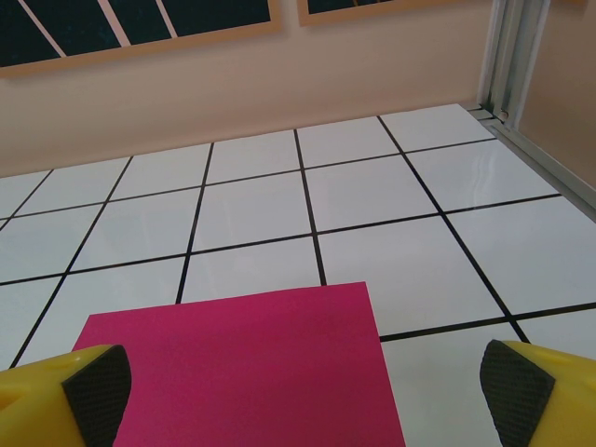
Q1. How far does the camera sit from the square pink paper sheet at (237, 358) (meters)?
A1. Close to 0.211 m.

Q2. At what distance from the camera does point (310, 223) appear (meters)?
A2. Looks like 0.299 m.

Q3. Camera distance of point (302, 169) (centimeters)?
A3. It's 36.8 cm away.

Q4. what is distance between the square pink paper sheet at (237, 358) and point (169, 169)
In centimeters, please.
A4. Around 25.9 cm.

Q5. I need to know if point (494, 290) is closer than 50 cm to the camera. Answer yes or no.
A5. Yes

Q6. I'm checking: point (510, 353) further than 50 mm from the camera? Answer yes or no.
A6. Yes

